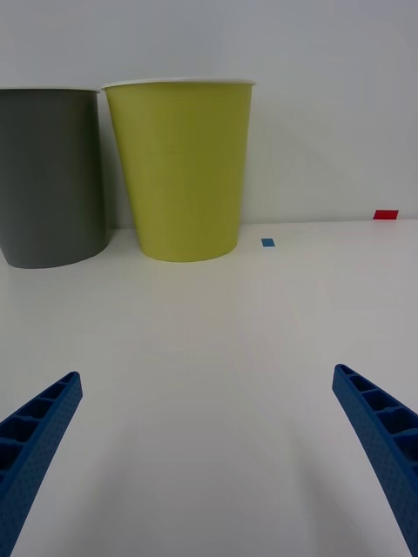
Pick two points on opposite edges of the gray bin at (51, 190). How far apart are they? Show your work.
Real size ≈ 23.1 cm
Edges: (53, 89), (53, 265)
Size in the image = 265 − 89 = 176 px
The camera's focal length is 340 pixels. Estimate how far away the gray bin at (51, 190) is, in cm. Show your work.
Distance from the camera = focal length × real size ÷ size in the image = 340 × 23.1 ÷ 176 = 44.6 cm
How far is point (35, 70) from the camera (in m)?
0.538
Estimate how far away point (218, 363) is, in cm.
29.8
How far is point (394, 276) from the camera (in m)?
0.438
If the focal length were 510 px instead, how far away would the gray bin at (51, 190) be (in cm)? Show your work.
Distance from the camera = focal length × real size ÷ size in the image = 510 × 23.1 ÷ 176 = 66.9 cm
